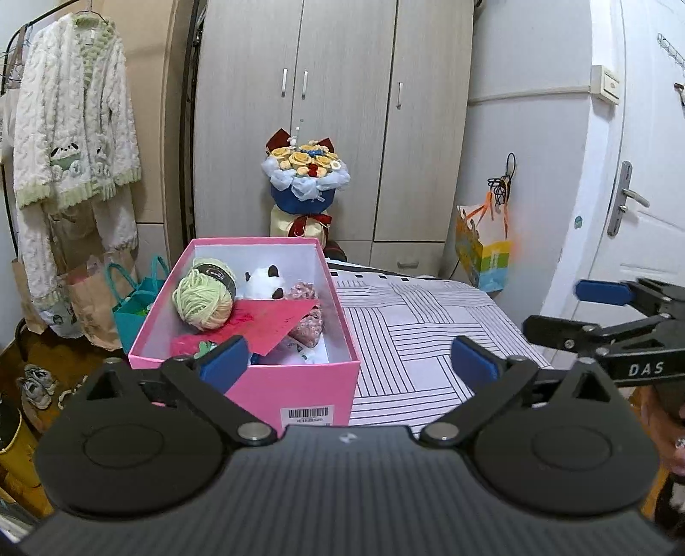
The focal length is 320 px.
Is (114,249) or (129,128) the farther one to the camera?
(114,249)

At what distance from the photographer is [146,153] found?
1.044 metres

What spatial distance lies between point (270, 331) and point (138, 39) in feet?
4.334

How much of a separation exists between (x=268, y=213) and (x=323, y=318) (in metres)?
0.804

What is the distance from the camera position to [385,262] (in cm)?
136.2

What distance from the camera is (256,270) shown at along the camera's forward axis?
504 mm

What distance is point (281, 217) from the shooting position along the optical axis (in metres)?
0.995

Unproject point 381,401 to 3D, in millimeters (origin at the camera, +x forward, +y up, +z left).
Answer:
(360, -166, -43)

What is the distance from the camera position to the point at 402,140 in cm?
115.1

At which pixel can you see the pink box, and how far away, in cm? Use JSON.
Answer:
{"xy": [274, 387], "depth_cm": 24.9}

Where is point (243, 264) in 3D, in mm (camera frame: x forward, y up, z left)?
(497, -1, 164)

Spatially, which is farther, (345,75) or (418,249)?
(418,249)

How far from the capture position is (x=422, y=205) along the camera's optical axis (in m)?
1.283

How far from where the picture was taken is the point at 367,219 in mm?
1258

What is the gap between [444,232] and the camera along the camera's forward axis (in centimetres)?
135.7

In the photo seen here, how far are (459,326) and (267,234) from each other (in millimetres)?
856

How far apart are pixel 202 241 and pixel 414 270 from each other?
107.9 centimetres
